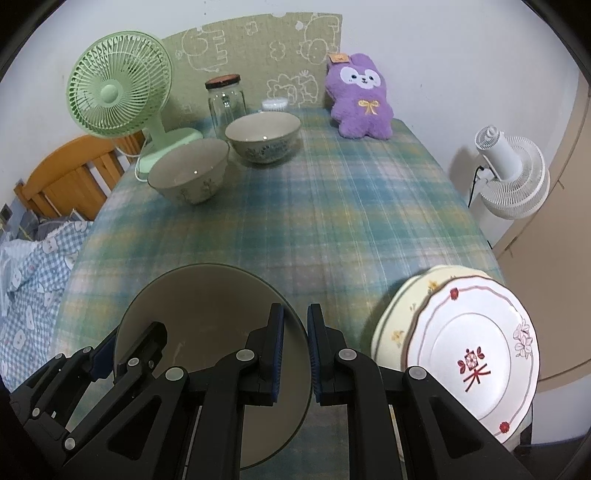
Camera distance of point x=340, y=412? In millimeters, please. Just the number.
164
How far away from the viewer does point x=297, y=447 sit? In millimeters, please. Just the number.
146
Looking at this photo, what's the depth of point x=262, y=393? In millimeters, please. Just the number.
65
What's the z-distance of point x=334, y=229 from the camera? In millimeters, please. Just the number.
279
